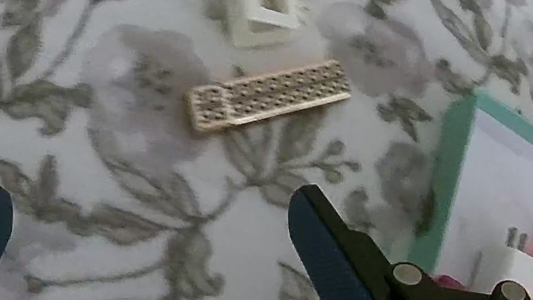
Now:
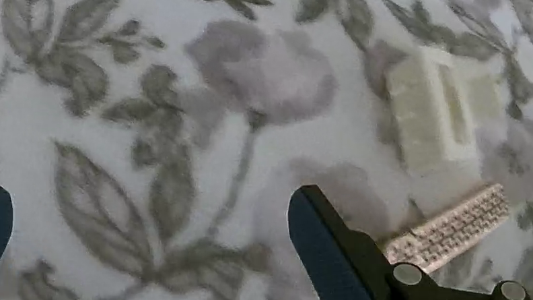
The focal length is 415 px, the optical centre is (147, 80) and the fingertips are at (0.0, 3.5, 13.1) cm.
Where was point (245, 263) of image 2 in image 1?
[73, 100]
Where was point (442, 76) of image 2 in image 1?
out of view
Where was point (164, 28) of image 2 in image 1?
out of view
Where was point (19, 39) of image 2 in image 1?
out of view
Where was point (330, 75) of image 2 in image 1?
out of view
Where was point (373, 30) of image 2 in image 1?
out of view
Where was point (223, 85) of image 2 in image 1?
out of view
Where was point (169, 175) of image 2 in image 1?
[24, 33]
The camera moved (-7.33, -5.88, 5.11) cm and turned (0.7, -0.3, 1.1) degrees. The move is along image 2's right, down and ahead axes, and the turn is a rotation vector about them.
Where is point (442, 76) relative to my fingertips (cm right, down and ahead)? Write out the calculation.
Same point in image 1: out of view, so can't triangulate
Estimated depth ~ 15.1 cm
Right of the camera ~ 13.1 cm
Down from the camera ~ -0.2 cm
Offset = (right, down, depth) - fingertips = (13.1, -0.2, 15.1) - (0.0, 3.5, 13.1) = (13.1, -3.7, 2.0) cm
Between the fingers? no
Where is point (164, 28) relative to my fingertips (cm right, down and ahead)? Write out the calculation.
Same point in image 1: out of view, so can't triangulate
Estimated depth ~ 18.5 cm
Right of the camera = (x - centre x) * depth / focal length = (164 - 147) * 18.5 / 415 = 0.8 cm
Down from the camera = (y - centre y) * depth / focal length = (28 - 80) * 18.5 / 415 = -2.3 cm
Offset = (right, down, depth) - fingertips = (0.8, -2.3, 18.5) - (0.0, 3.5, 13.1) = (0.8, -5.8, 5.4) cm
Between the fingers? no
